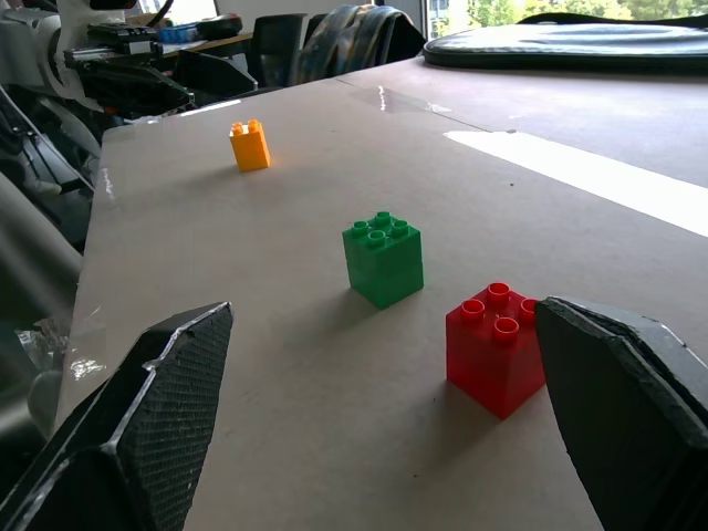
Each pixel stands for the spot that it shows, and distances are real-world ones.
[INFO] pixel column 335, row 290 distance from pixel column 188, row 243: 138 millimeters.
[INFO] camera depth of pixel column 335, row 290: 252 millimeters.
[INFO] farther one between pixel column 453, row 132 and pixel column 170, row 434: Pixel column 453, row 132.
[INFO] sensor-to-pixel column 521, row 378 distance: 161 millimeters.
[INFO] depth to pixel column 188, row 243: 326 millimeters.
